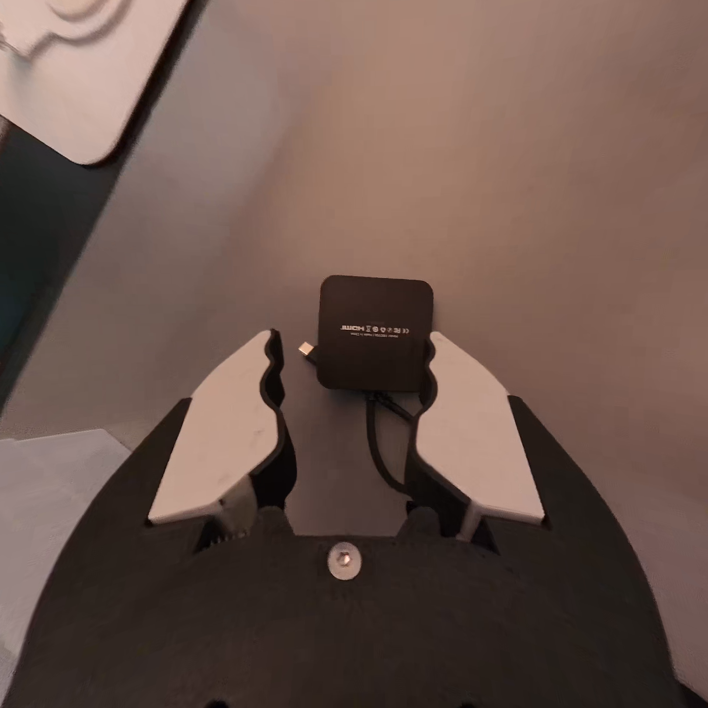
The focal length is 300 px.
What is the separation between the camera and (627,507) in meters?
0.15

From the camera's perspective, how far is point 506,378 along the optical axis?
16.4 cm

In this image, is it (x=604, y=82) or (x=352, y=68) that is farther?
(x=352, y=68)

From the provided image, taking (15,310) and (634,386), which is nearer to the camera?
(634,386)

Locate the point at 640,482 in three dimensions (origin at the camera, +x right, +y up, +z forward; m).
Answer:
(0.146, -0.066, 0.152)

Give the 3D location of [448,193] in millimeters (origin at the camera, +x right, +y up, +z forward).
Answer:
(54, 92, 169)

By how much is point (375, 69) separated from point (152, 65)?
0.508 ft

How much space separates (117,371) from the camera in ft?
0.70

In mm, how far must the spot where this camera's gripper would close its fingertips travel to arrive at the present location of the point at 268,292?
78

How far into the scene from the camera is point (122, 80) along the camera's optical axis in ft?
0.68

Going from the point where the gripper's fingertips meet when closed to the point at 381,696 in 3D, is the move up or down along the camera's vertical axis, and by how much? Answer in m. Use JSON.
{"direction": "down", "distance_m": 0.052}

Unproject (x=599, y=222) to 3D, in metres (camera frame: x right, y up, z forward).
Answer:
(0.128, 0.068, 0.155)

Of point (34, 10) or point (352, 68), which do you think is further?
point (34, 10)

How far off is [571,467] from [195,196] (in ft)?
0.80

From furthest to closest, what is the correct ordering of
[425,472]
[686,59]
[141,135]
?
[141,135]
[686,59]
[425,472]

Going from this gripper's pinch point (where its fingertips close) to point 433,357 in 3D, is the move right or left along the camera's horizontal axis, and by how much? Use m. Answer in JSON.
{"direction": "right", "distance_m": 0.029}

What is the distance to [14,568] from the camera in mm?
118

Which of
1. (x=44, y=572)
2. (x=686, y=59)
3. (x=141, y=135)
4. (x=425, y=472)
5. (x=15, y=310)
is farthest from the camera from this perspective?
(x=15, y=310)

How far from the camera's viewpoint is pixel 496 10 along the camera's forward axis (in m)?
0.16

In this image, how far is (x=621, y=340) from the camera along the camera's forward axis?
0.15 meters

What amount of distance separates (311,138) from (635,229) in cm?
18.8

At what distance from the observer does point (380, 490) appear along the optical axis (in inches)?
6.97

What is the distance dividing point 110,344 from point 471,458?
251 millimetres

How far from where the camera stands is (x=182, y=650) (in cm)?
4.1

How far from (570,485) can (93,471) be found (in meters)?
0.24

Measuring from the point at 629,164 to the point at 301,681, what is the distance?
233 millimetres

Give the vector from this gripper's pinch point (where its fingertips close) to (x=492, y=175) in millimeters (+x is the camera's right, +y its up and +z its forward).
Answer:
(78, 90, 21)
